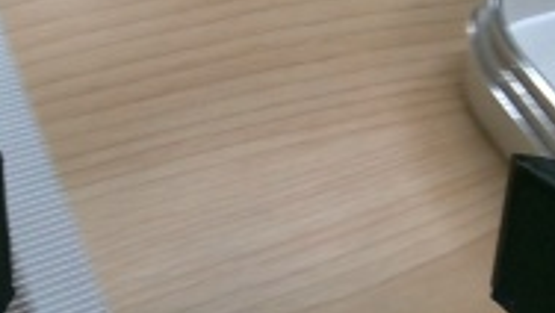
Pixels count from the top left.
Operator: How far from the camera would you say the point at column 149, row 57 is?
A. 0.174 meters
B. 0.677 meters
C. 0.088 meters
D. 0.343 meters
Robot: A
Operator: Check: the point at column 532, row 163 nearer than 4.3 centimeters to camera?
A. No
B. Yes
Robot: A
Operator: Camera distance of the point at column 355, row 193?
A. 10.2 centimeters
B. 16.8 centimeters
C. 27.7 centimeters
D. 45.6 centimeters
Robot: B
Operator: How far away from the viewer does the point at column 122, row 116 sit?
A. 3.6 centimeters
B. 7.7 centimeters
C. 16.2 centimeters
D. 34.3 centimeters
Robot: C
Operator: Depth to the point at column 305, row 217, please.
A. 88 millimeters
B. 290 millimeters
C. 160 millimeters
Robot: C
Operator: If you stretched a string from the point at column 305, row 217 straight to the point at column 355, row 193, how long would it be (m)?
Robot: 0.016 meters
